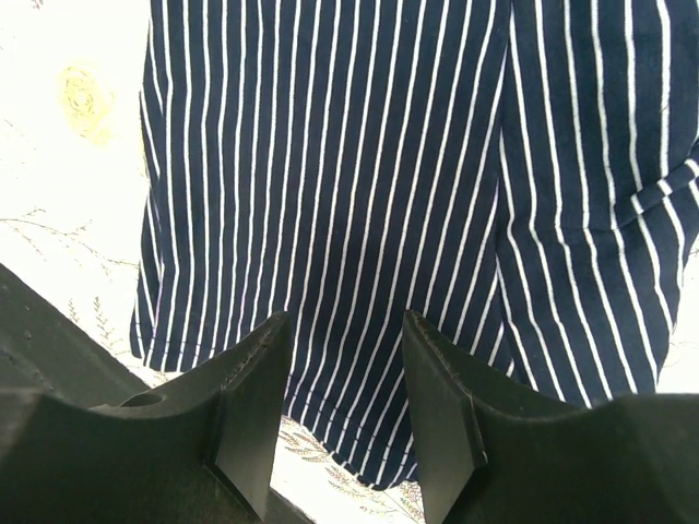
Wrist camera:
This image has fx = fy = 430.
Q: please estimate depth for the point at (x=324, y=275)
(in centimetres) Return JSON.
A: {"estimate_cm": 15.9}
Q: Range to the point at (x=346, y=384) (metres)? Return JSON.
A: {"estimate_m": 0.170}
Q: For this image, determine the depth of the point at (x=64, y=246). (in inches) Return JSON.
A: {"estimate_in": 8.2}
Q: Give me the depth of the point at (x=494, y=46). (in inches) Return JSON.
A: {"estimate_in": 4.6}
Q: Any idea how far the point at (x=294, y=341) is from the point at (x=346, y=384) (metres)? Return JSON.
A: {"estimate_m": 0.027}
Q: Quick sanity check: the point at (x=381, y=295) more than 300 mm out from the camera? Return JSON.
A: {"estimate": false}
